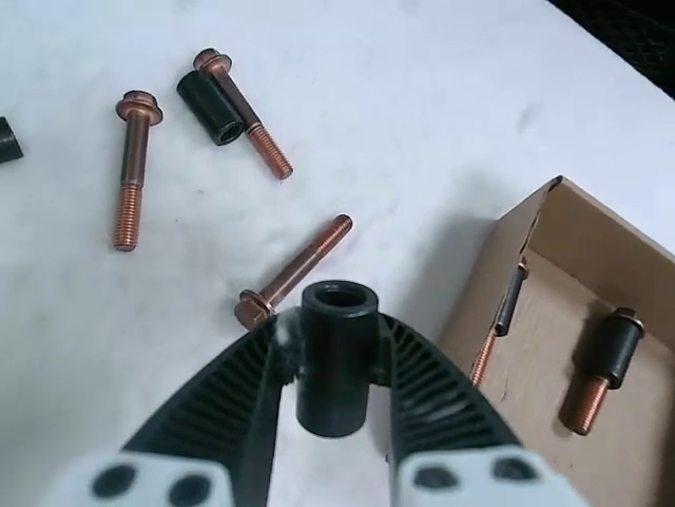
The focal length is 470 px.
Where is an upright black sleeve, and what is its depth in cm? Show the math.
Pixel: (338, 353)
Edge pixels: (338, 438), (343, 281)
Size in the image = √((343 - 338)² + (438 - 281)²) = 157 px
True size ≈ 4.1 cm
Depth = focal length × true size / size in the image = 470 × 4.1 / 157 = 12.3 cm
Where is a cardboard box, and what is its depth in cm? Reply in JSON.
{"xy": [548, 228], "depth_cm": 25.2}
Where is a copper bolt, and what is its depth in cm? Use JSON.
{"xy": [293, 270], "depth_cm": 21.9}
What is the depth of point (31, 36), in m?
0.24
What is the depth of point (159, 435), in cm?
8.5
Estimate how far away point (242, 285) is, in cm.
21.9
